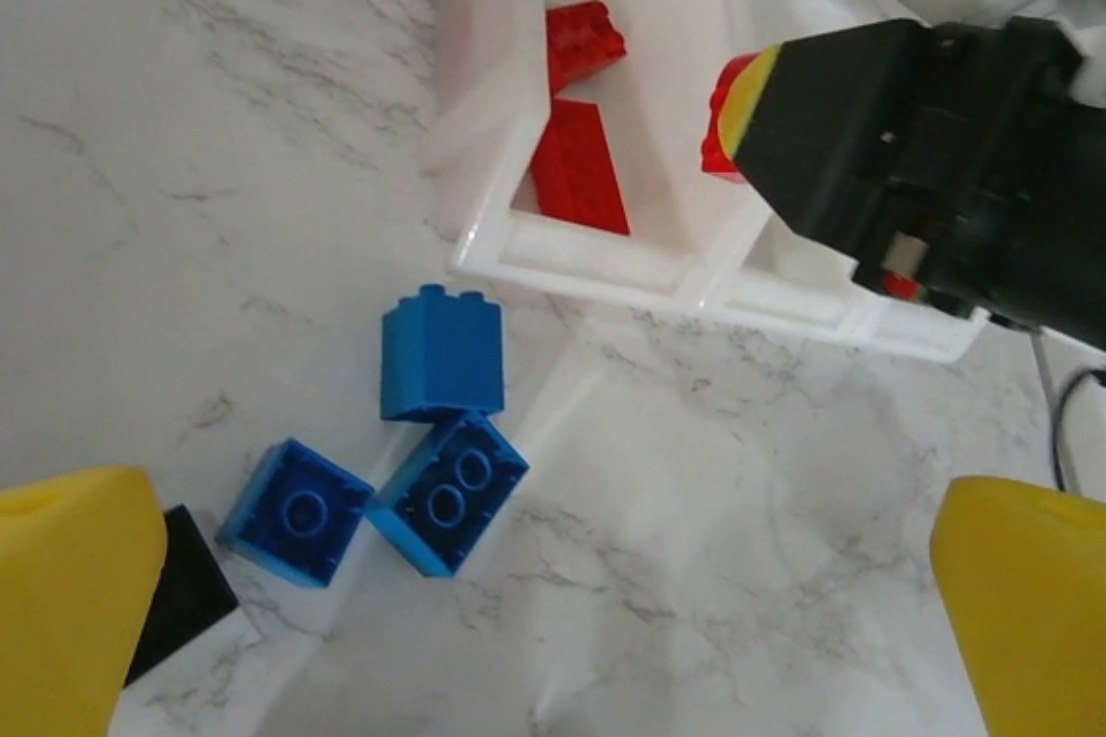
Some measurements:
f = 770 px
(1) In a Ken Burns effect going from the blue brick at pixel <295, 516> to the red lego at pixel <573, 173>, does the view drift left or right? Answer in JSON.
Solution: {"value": "right"}
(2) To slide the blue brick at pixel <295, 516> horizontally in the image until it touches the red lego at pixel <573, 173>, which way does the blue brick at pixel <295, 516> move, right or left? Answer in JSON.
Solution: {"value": "right"}
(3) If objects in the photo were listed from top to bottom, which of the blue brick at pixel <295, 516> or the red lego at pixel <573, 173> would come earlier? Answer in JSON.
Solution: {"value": "the red lego"}
